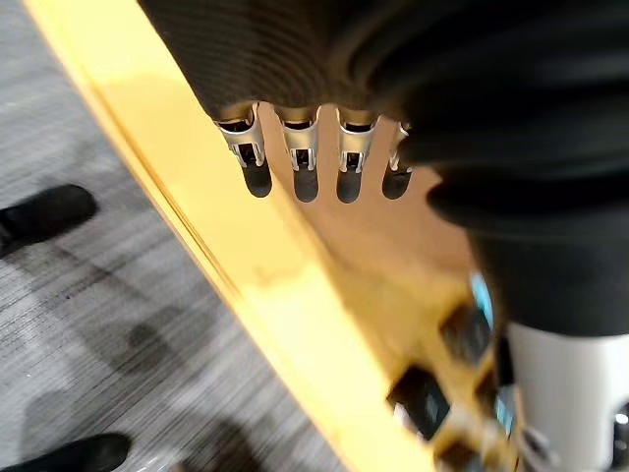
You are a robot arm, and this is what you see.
**Question:** Which sits further from the lens, point (531, 379) or point (51, 186)?
**Answer:** Point (51, 186)

**Question:** In the actual world, point (435, 159) is how far from point (51, 186)?
**Answer:** 621 mm

**Question:** Measure the straight-line distance from point (122, 301) to point (253, 62).
**Answer:** 560 mm

**Question:** For point (435, 159) and point (130, 289), whose distance to the camera is larger?
**Answer:** Point (130, 289)

**Question:** What's the 3D distance point (130, 289) to point (114, 421)?
**Answer:** 214 mm

